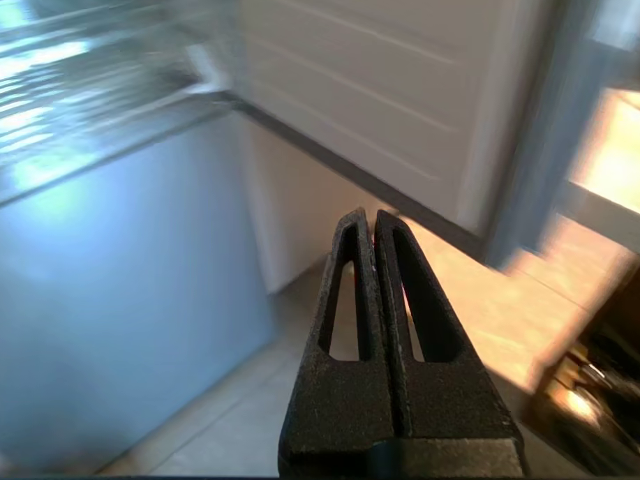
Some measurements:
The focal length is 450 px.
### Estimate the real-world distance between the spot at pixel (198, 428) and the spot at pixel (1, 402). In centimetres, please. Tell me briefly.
Roughly 46.8 cm in a straight line.

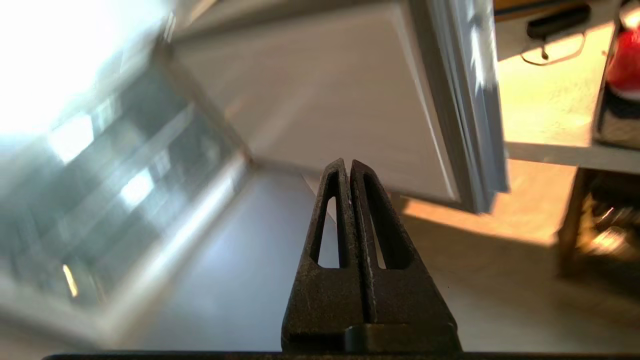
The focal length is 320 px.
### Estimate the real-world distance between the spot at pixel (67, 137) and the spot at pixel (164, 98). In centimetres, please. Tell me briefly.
Roughly 20.2 cm in a straight line.

